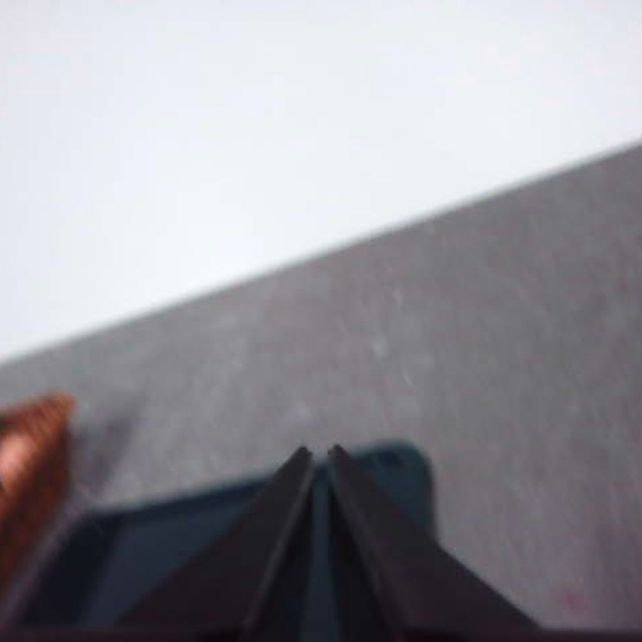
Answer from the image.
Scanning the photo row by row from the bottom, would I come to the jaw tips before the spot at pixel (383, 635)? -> No
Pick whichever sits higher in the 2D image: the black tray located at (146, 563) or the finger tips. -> The finger tips
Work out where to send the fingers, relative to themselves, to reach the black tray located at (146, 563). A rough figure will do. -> Left 106 millimetres; down 205 millimetres; forward 191 millimetres
